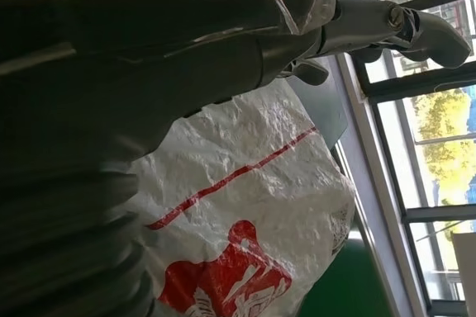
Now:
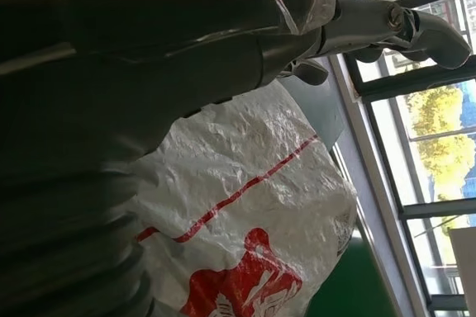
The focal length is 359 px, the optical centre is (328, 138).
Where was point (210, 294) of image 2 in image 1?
[188, 287]
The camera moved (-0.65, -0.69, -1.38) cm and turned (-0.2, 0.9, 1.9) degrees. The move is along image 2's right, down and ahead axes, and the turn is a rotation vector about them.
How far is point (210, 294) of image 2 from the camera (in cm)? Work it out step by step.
Same point in image 1: (188, 287)
Lens distortion: small
With the camera's turn undone = (188, 287) rotated by (0.2, -0.9, -1.9) degrees = (187, 291)
Disparity in x = 187 - 210 = -23 px
Pixels from centre = 187 - 328 = -141 px
Depth = (focal length · move right - pixels from centre · move ahead) / disparity = (359 · (-0.65) - (-141) · (-1.38)) / (-23) = (-233.35 - 194.58) / (-23) = -427.93 / (-23) = 18.6 cm
